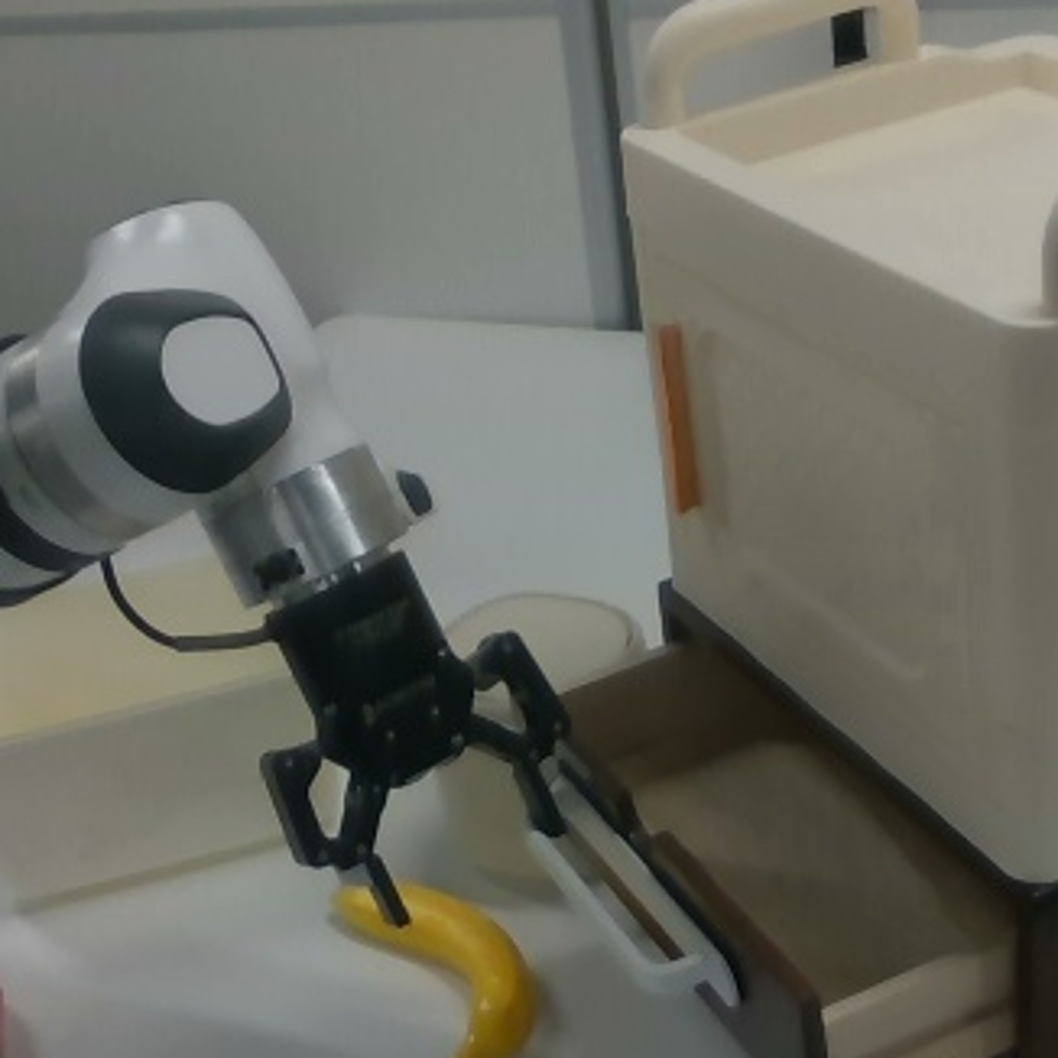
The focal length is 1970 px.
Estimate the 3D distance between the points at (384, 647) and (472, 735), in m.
0.068
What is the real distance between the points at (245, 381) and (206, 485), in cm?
4.8
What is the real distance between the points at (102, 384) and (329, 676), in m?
0.183
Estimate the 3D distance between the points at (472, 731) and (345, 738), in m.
0.062
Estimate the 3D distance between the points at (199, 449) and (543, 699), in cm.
23.1
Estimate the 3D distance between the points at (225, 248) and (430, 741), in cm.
24.7
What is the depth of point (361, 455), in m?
0.920
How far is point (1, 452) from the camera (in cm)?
82.5
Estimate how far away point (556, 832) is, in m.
0.982
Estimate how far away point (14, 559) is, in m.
0.863
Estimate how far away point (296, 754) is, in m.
0.935
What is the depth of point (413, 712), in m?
0.950
